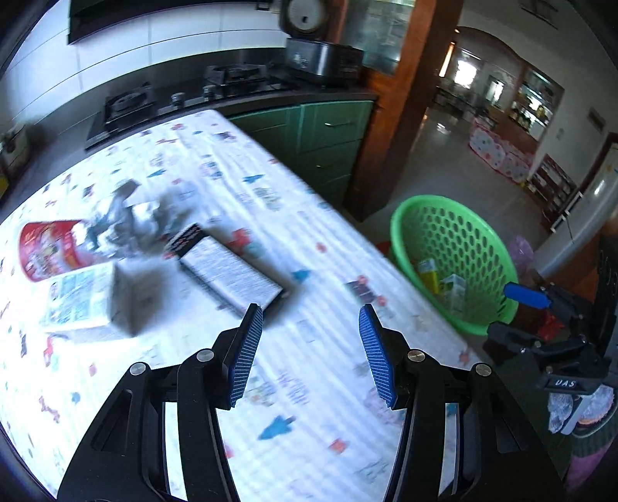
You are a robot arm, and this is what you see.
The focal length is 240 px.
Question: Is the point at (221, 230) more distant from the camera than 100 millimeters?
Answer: yes

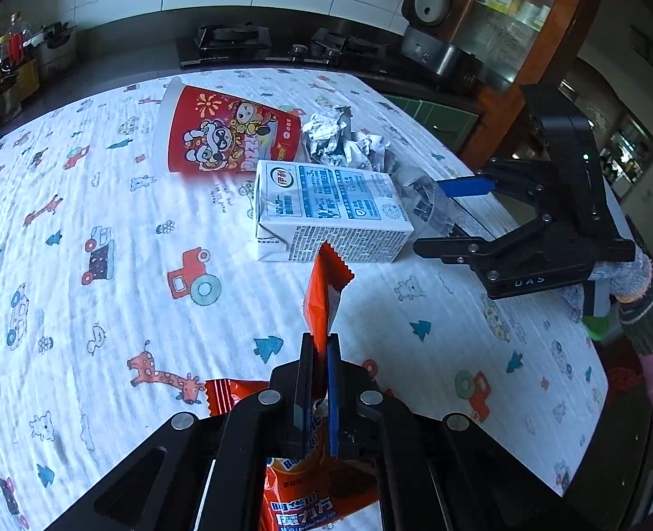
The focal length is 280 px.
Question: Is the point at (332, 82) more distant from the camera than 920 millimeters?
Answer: no

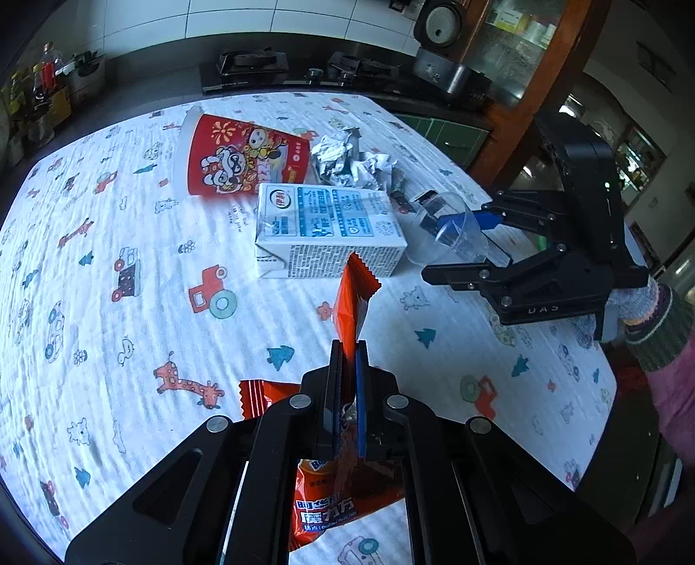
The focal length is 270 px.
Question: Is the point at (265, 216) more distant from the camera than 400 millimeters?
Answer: no

